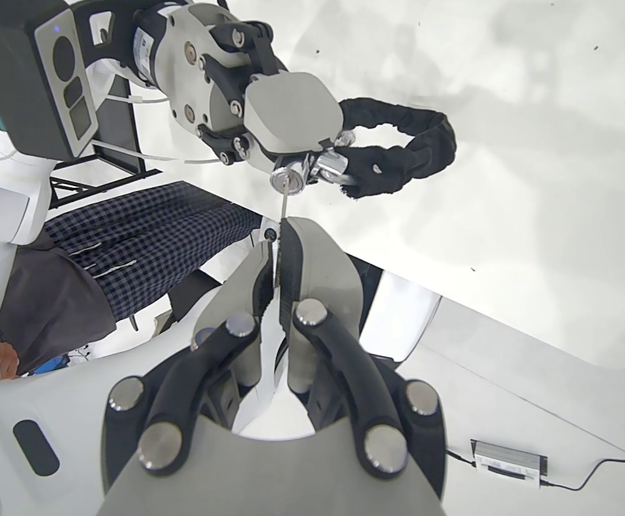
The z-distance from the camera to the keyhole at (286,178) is 151 mm.
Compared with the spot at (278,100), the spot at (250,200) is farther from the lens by 449 mm.
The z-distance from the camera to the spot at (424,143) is 214 mm.
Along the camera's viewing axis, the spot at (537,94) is 317 mm out.
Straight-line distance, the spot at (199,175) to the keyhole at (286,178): 563 mm.
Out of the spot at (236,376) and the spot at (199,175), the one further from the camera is the spot at (199,175).
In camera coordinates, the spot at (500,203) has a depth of 390 mm.
